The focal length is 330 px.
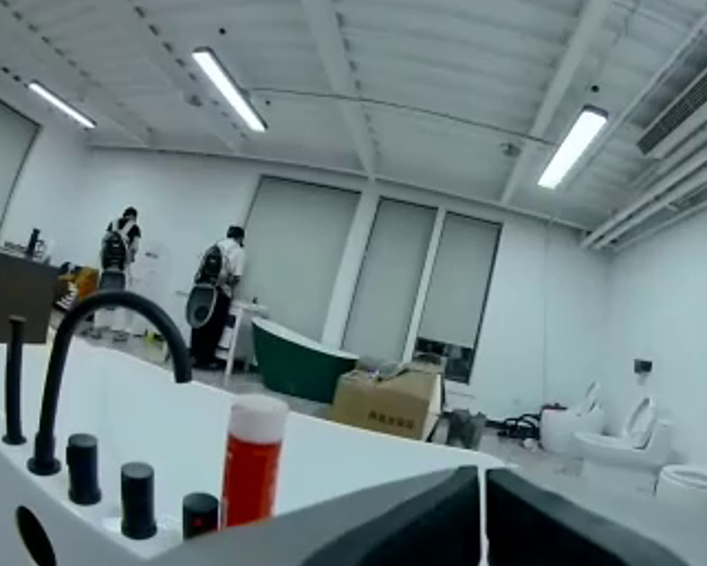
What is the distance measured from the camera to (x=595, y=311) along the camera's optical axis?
345.0 centimetres

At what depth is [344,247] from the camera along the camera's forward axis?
4.55 metres

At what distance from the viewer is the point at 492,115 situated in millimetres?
2684

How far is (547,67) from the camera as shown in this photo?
6.268 ft

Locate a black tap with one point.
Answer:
[51, 393]

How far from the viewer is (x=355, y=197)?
4636 millimetres

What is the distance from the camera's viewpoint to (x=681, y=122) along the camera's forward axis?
4.589 ft

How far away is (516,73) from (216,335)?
4.03 meters

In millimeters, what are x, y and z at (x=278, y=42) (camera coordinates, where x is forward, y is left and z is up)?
(2711, 769, 2034)

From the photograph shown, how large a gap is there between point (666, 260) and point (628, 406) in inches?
62.37

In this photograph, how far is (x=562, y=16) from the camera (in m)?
1.48

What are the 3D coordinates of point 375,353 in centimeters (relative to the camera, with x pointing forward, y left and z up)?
(424.8, -25.4, -89.0)

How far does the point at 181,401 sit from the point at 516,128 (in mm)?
3158

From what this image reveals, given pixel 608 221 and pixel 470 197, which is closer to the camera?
pixel 608 221

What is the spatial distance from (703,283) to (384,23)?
326.8 centimetres

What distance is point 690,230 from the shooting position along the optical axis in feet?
6.54

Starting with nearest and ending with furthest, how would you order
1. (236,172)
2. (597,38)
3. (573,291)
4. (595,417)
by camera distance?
1. (597,38)
2. (595,417)
3. (573,291)
4. (236,172)

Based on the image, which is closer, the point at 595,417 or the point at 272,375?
the point at 595,417
